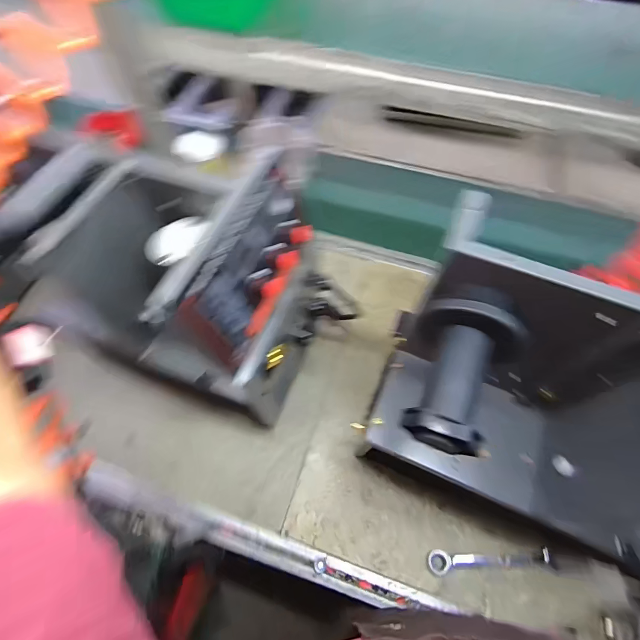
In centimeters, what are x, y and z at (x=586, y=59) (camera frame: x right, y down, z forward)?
(47.5, -46.5, 60.8)

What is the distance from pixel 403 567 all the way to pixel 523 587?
0.181 meters

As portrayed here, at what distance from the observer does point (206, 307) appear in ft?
1.084

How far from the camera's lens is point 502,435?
477mm

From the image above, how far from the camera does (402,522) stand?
0.568 m

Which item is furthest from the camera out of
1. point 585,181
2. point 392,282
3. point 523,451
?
point 585,181

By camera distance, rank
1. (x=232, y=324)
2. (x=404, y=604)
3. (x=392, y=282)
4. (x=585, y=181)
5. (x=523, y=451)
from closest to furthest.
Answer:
1. (x=232, y=324)
2. (x=523, y=451)
3. (x=404, y=604)
4. (x=392, y=282)
5. (x=585, y=181)

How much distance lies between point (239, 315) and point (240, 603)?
3.492 feet

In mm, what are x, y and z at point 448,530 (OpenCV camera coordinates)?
(212, 347, 563)

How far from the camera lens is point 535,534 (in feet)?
1.805

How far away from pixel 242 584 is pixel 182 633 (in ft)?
1.120

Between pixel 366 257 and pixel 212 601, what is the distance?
1.086m

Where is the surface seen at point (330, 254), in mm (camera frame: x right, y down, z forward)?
(25, -149, 777)

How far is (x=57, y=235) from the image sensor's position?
32.6 cm

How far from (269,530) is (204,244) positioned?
1.596 ft

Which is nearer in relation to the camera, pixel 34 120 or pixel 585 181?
pixel 34 120

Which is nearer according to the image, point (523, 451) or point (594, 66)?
point (523, 451)

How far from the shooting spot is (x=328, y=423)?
629mm

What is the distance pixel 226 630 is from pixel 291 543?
0.705 metres

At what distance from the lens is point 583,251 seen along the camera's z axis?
2.454 feet

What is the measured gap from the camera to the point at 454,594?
20.30 inches

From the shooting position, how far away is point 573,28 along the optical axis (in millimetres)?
609

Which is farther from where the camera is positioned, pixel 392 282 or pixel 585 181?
pixel 585 181
